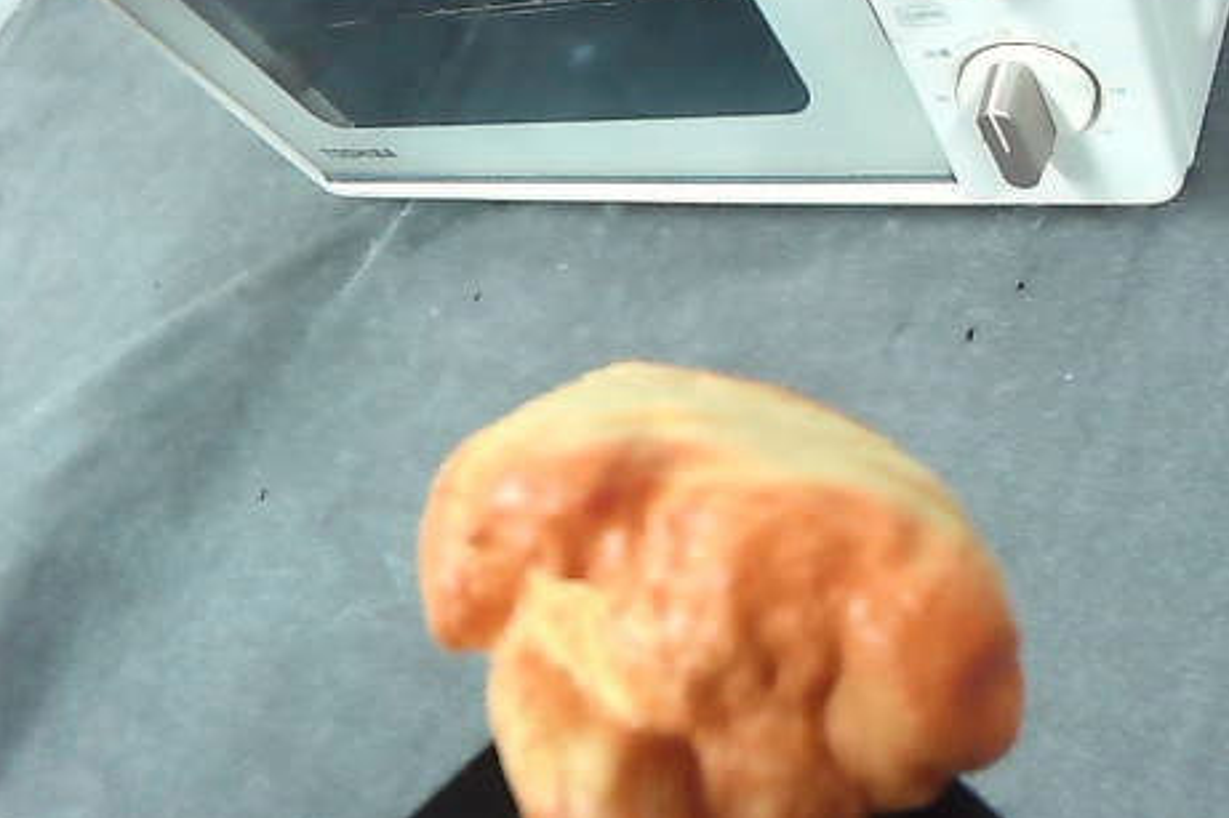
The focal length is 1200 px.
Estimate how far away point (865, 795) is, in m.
0.088
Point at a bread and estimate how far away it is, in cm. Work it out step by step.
Location: (715, 654)
Opposite edges: (513, 797), (1000, 573)
Apparent span = √((1000 − 513)² + (797 − 573)²) = 536 px
Actual span ≈ 4.0 cm
Distance from the camera = focal length × actual span ÷ apparent span = 1200 × 4.0 ÷ 536 = 9.0 cm
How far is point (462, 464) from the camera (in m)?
0.096
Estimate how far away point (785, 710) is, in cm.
8.4
